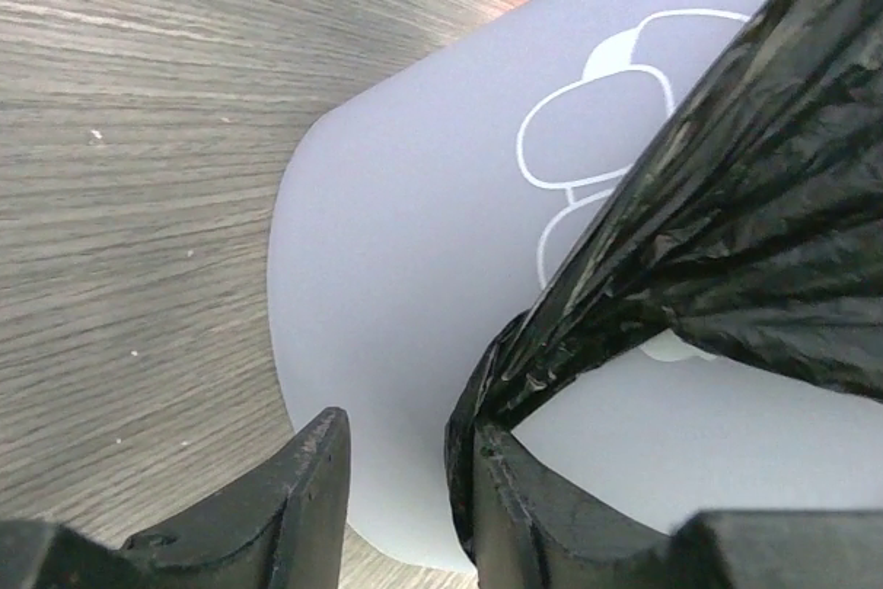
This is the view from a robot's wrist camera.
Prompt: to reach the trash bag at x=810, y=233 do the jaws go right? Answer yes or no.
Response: yes

